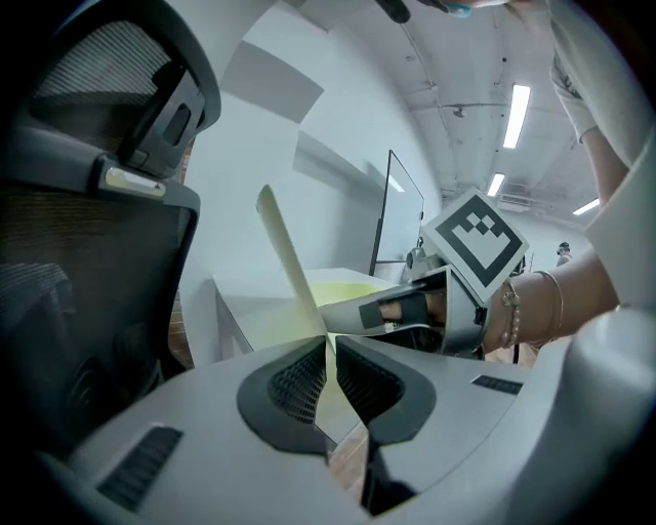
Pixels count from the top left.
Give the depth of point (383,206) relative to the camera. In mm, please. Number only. 1065
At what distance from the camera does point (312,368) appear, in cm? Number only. 8.6
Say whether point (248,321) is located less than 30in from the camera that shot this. yes
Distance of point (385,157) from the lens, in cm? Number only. 125.0
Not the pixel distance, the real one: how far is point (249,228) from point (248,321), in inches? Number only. 16.2
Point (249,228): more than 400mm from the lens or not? yes
